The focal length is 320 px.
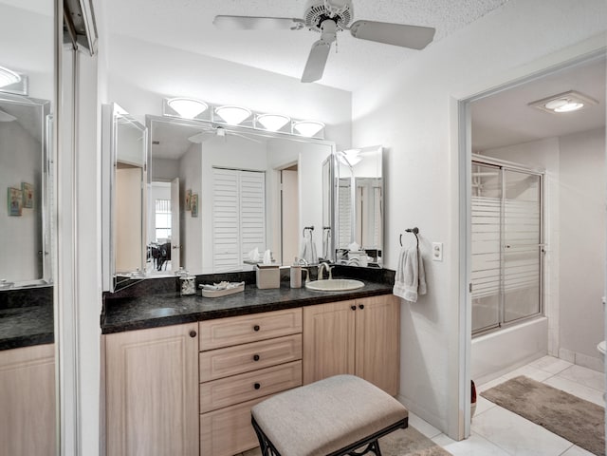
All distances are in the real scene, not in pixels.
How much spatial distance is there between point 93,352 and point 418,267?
181 cm

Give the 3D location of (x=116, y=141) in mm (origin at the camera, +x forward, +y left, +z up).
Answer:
(1719, 1011, 468)

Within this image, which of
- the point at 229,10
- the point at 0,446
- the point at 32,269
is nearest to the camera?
the point at 0,446

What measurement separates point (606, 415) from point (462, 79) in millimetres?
1806

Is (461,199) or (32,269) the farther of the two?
(461,199)

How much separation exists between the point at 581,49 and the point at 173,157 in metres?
2.18

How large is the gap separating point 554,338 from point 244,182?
3413mm

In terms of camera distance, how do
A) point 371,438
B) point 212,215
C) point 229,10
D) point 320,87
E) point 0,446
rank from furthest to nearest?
point 320,87
point 212,215
point 229,10
point 371,438
point 0,446

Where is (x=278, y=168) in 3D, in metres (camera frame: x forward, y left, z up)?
(2.47, 0.19, 0.46)

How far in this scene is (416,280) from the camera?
2.06 m

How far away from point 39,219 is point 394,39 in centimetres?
148

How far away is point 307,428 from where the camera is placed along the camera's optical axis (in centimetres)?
125

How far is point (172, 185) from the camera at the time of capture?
2.06m

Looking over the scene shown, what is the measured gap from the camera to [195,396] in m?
1.62

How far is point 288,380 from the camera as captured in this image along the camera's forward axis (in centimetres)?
187

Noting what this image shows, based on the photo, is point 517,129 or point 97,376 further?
point 517,129

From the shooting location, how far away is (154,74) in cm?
204

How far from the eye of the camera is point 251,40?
6.53 feet

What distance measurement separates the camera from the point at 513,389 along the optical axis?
2.54 meters

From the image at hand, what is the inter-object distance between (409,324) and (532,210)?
215 cm

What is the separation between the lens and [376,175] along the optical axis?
246 centimetres

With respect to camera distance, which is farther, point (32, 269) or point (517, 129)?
point (517, 129)

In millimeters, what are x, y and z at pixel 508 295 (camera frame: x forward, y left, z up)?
(3234, -2085, -688)
